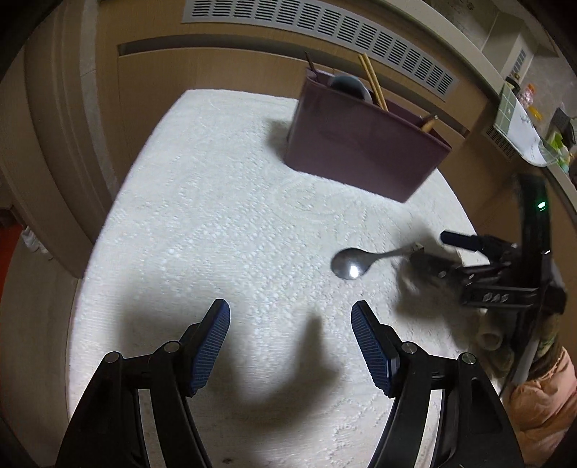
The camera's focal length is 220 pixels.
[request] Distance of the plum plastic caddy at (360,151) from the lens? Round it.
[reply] 21 centimeters
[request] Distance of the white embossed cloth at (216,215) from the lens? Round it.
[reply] 18 centimeters
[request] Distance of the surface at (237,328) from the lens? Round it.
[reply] 13 centimeters
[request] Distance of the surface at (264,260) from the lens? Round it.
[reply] 17 centimeters
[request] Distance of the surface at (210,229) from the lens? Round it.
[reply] 17 centimeters
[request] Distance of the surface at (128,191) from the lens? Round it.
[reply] 17 centimeters
